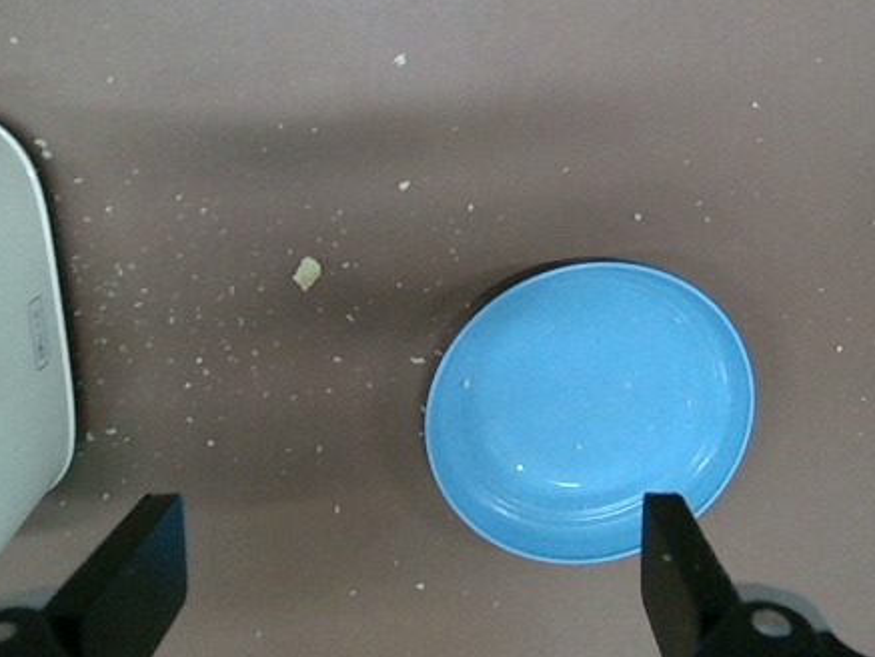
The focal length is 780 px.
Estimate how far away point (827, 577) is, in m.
0.532
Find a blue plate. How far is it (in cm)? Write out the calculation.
Position in the image: (593, 389)
Opposite edges: (445, 497), (729, 325)
Span in the image = √((729 − 445)² + (497 − 325)²) = 332 px
Actual span ≈ 19.8 cm
Depth = focal length × actual span / span in the image = 780 × 19.8 / 332 = 46.5 cm
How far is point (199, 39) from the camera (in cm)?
40.9
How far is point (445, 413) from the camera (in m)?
0.461
